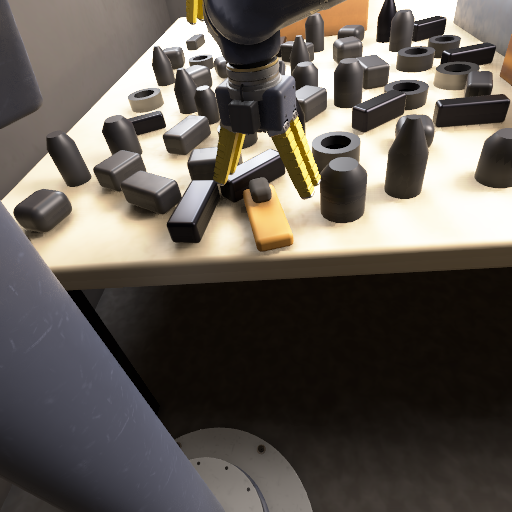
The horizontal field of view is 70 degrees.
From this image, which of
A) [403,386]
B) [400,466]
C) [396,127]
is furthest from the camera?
[403,386]

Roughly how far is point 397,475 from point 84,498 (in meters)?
0.866

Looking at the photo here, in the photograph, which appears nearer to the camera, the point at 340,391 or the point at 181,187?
the point at 181,187

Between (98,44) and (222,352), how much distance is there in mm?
1535

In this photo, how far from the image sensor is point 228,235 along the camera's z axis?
0.629 metres

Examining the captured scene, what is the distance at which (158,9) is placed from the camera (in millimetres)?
2553

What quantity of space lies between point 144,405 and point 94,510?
121 millimetres

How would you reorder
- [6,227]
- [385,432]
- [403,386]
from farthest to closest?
[403,386] → [385,432] → [6,227]

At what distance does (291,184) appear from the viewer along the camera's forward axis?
28.32 inches

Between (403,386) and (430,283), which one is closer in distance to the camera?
(403,386)

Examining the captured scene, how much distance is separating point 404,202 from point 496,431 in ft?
2.664

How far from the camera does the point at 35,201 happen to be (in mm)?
691

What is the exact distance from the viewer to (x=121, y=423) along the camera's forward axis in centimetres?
39.8

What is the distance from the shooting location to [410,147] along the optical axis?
0.580 meters

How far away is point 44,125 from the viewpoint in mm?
1327

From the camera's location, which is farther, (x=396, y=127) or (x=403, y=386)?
(x=403, y=386)

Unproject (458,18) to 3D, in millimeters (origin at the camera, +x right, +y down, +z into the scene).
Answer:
(729, -855, 1325)

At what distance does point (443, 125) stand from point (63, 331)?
0.823 meters

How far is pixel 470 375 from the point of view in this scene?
3.760ft

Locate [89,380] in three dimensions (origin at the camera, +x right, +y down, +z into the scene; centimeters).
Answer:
(-15.6, 11.6, 34.4)

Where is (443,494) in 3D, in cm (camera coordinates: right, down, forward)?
(47.5, 60.5, 93.3)

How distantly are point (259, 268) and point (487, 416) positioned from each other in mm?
913

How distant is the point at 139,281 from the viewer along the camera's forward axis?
24.94 inches
